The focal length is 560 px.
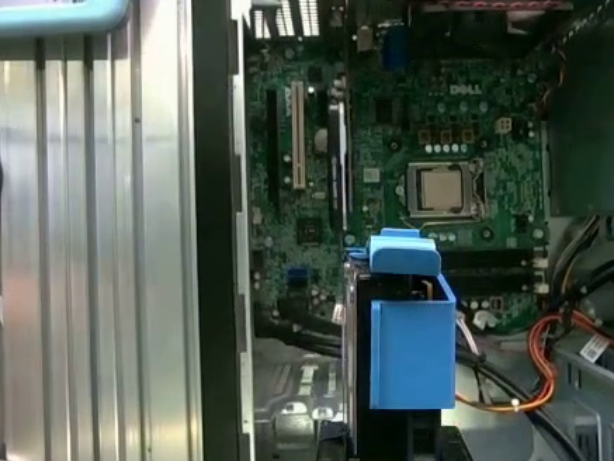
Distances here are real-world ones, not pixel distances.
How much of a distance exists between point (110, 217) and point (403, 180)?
24.7cm

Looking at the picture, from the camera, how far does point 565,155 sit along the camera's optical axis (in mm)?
421

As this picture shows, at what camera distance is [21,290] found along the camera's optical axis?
48.6 centimetres

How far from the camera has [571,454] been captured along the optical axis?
1.136 ft

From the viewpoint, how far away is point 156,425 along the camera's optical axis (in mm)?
477

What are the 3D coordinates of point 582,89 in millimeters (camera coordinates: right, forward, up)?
(200, 385, 103)

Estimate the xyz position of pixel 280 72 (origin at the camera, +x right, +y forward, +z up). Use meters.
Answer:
(-0.021, 0.458, 0.130)

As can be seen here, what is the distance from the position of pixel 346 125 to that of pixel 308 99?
0.261 feet

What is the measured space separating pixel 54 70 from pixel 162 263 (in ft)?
0.614

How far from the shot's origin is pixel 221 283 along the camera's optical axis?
302 millimetres

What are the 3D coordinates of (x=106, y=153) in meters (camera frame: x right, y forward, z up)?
(-0.168, 0.483, 0.065)

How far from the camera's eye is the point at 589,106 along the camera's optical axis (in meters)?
0.376

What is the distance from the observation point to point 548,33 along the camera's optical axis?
35.0 centimetres

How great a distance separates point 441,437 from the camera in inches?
5.39

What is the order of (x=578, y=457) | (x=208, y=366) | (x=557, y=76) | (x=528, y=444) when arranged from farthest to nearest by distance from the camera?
(x=528, y=444) > (x=557, y=76) > (x=578, y=457) > (x=208, y=366)

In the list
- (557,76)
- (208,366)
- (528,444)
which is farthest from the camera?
(528,444)

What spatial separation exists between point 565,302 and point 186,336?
0.314 m

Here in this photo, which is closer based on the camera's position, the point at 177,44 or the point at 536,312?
the point at 536,312

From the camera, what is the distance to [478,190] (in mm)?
446

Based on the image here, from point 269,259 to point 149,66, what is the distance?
0.194 meters

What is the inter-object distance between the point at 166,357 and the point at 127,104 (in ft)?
0.707

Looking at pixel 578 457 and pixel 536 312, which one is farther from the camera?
pixel 536 312

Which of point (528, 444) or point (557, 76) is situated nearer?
point (557, 76)
